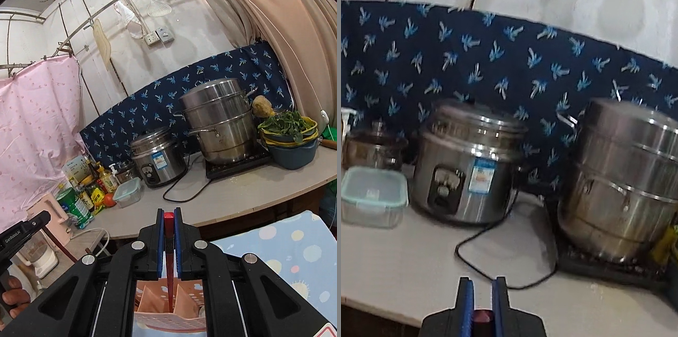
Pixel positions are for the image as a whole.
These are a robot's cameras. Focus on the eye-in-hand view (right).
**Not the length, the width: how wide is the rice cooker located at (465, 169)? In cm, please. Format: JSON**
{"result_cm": 22.7}

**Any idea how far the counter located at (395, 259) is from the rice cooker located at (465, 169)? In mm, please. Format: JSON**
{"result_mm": 236}

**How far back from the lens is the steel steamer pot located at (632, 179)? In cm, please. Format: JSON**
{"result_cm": 59.3}

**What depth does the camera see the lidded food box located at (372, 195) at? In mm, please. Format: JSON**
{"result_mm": 648}

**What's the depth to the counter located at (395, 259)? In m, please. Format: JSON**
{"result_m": 0.581}

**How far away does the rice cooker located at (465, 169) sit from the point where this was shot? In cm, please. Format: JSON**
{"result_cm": 68.7}

